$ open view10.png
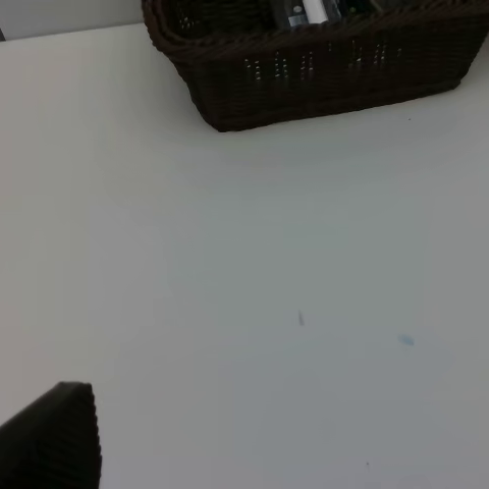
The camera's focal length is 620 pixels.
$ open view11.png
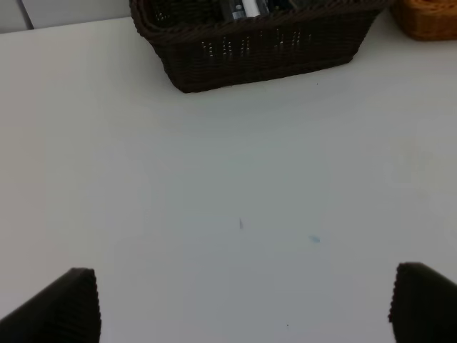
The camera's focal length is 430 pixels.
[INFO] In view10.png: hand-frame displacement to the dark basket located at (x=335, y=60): Right by 3.6cm; up by 2.0cm; forward by 40.8cm
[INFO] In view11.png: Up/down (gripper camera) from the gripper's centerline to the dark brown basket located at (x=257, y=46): Up
